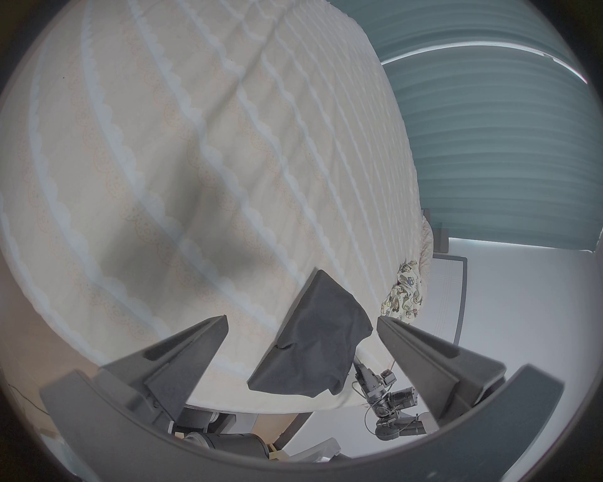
<question>What depth would a depth sensor at the camera report for pixel (428,146)?
A. 219 centimeters B. 102 centimeters</question>
<answer>B</answer>
<question>Length of the straight line joining pixel (336,178) and pixel (437,211)?
A. 180 centimeters B. 74 centimeters C. 116 centimeters D. 48 centimeters</question>
<answer>A</answer>
<question>what depth is pixel (185,115) at
A. 82 centimeters B. 22 centimeters C. 42 centimeters D. 11 centimeters</question>
<answer>D</answer>
<question>Work out how far pixel (315,108) is from the camera's viewpoint.
A. 23 centimeters B. 4 centimeters C. 13 centimeters D. 7 centimeters</question>
<answer>A</answer>
<question>I'm trying to tell which is farther from the camera, pixel (276,132) or pixel (437,211).
A. pixel (276,132) B. pixel (437,211)</question>
<answer>B</answer>
<question>Tell me how far it is between pixel (315,108) and pixel (185,115).
A. 22 centimeters B. 39 centimeters C. 12 centimeters</question>
<answer>A</answer>
<question>Quick sanity check: pixel (336,178) more than 22 centimeters out from the camera?
A. No B. Yes</question>
<answer>B</answer>
